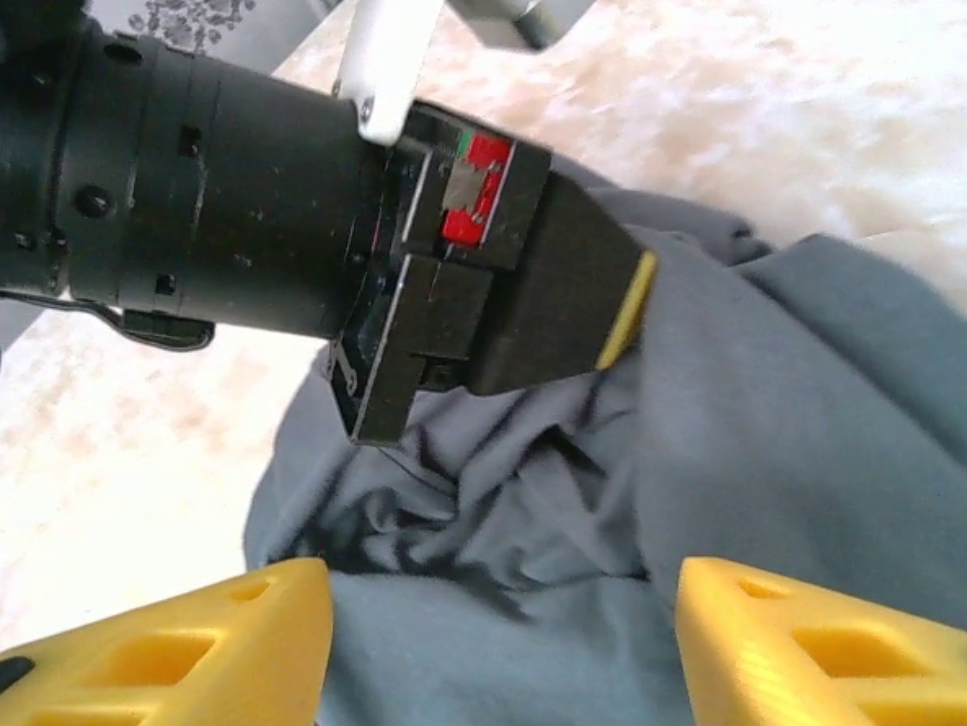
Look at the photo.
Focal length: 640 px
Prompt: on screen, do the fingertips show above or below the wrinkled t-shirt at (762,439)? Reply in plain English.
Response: In the image, the fingertips are below the wrinkled t-shirt at (762,439).

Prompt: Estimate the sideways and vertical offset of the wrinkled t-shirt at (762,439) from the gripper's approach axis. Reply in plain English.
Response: It's 68 mm right and 21 mm down in the gripper's frame.

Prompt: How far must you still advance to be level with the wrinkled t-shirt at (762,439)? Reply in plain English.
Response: 70 mm forward.

